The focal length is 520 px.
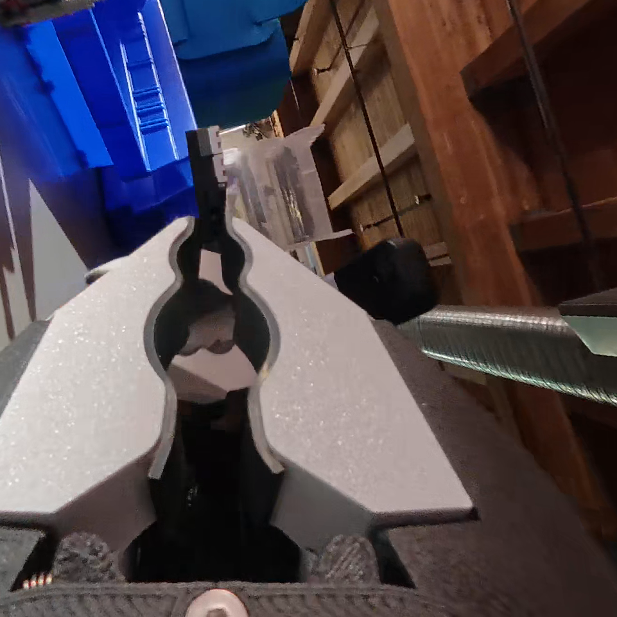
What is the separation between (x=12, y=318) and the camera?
184 millimetres

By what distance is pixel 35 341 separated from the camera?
84mm

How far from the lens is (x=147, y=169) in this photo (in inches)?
16.12

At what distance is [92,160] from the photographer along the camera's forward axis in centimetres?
39.8

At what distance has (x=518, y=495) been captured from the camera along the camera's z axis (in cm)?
7.4

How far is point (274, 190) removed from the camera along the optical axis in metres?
1.925

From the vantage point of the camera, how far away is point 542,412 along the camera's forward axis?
13.646ft
